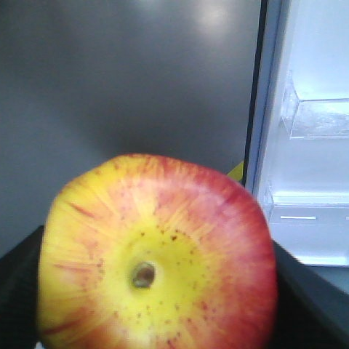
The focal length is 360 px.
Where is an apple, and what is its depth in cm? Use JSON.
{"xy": [156, 262], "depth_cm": 9.2}
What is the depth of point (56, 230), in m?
0.09
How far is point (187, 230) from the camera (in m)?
0.09
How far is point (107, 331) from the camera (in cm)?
8.5
